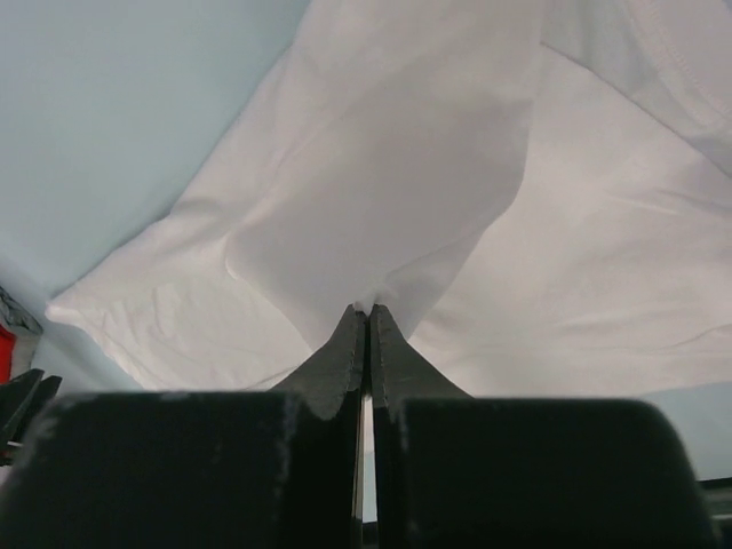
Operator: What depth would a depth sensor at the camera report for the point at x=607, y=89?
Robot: 18.4 centimetres
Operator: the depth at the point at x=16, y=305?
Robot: 55.8 centimetres
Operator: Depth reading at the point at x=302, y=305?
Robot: 34.7 centimetres
